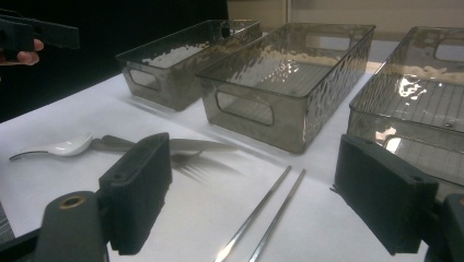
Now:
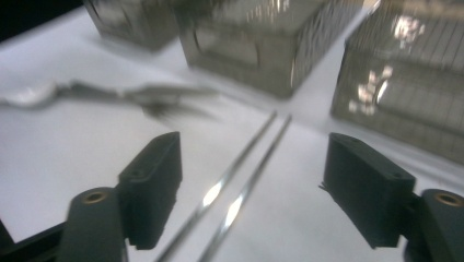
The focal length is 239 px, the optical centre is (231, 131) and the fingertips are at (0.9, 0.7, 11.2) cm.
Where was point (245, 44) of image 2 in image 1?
[260, 105]
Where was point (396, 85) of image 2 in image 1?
[403, 141]
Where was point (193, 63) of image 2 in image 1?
[213, 121]
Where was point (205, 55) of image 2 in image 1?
[224, 114]
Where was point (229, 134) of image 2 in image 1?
[246, 187]
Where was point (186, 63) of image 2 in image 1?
[207, 121]
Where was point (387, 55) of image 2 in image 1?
[389, 114]
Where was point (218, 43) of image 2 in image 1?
[236, 104]
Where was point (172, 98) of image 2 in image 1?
[194, 153]
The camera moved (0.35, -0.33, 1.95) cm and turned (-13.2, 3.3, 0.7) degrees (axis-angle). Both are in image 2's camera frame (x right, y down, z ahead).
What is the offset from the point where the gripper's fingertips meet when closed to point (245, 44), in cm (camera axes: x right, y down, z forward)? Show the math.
In image 1: (260, 105)
Lens distortion: small
Without the rotation = (260, 105) rotated by (13.2, -3.3, -0.7) degrees = (247, 47)
Parallax in y = 47 - 44 = 3 px, too small to triangulate
Estimated depth ~ 23.0 cm
Right of the camera = (x - centre x) * depth / focal length = (245 - 231) * 23.0 / 239 = 1.3 cm
Down from the camera = (y - centre y) * depth / focal length = (44 - 131) * 23.0 / 239 = -8.4 cm
Offset = (right, down, depth) - fingertips = (1.3, -8.4, 23.0) - (0.9, 0.7, 11.2) = (0.4, -9.1, 11.8) cm
Would closing now pinch that exact spot? no
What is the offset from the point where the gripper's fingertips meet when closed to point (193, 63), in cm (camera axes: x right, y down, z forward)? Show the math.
In image 1: (213, 121)
Lens distortion: small
Without the rotation = (213, 121) rotated by (13.2, -3.3, -0.7) degrees = (198, 64)
Parallax in x = 198 - 193 = 5 px, too small to triangulate
Estimated depth ~ 30.7 cm
Right of the camera = (x - centre x) * depth / focal length = (193 - 231) * 30.7 / 239 = -4.9 cm
Down from the camera = (y - centre y) * depth / focal length = (63 - 131) * 30.7 / 239 = -8.7 cm
Offset = (right, down, depth) - fingertips = (-4.9, -8.7, 30.7) - (0.9, 0.7, 11.2) = (-5.8, -9.4, 19.5) cm
Would closing now pinch that exact spot? no
